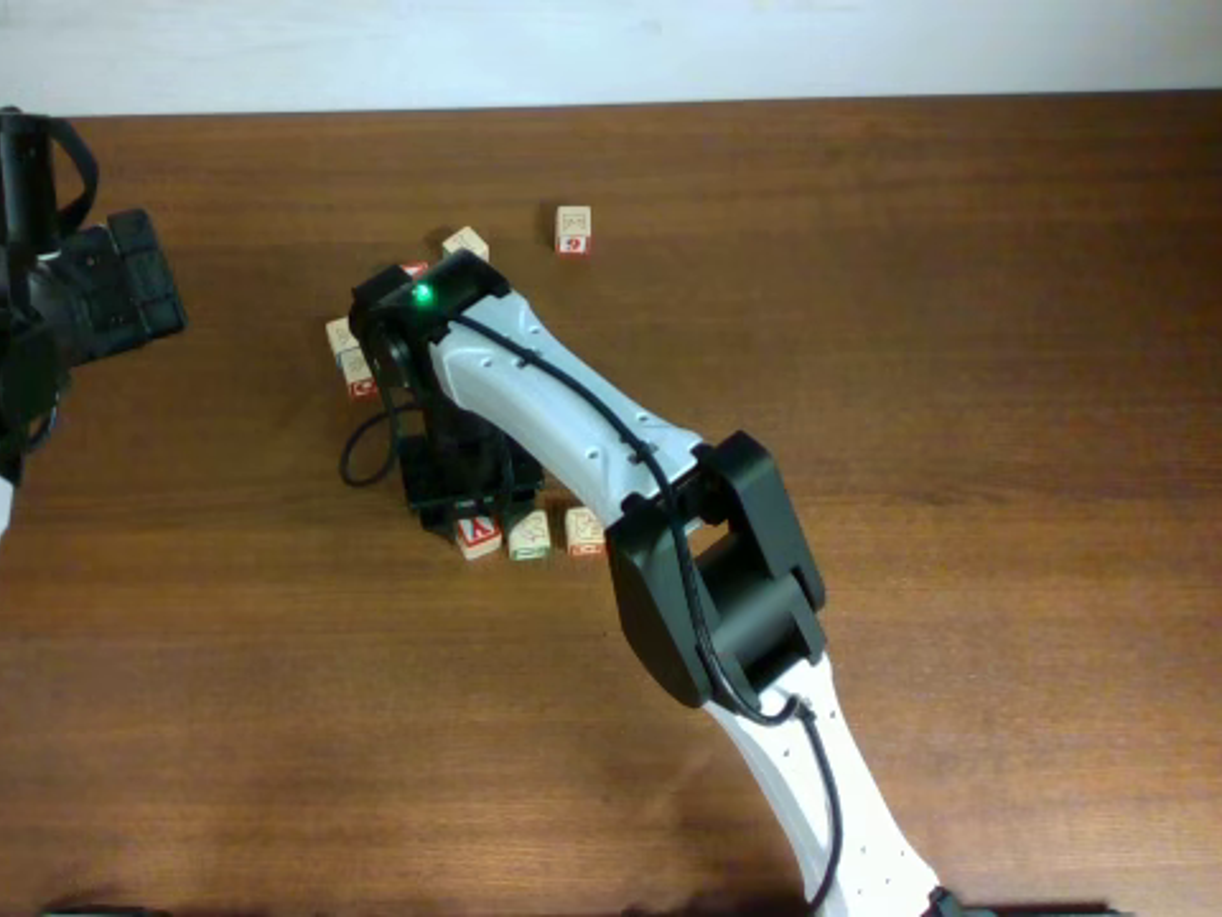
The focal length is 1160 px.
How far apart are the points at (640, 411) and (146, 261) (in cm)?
27.4
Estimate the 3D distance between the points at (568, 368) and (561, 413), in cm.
3.3
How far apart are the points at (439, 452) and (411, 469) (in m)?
0.050
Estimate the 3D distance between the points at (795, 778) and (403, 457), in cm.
36.3
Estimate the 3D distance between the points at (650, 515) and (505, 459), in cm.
27.4
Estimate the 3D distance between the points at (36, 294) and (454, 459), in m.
0.349
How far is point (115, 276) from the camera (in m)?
0.599
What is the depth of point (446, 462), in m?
0.809
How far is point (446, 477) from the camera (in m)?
0.824
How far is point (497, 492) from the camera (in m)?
0.830
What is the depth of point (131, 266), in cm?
61.9
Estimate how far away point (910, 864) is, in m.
0.667
